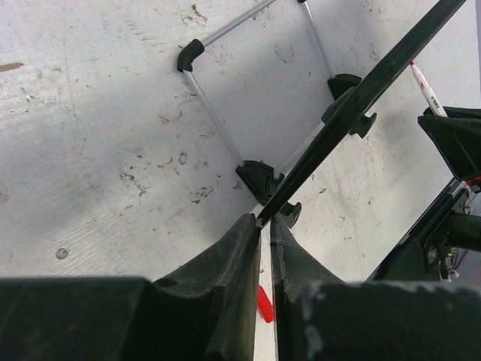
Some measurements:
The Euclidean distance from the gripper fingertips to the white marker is 27.5 cm.
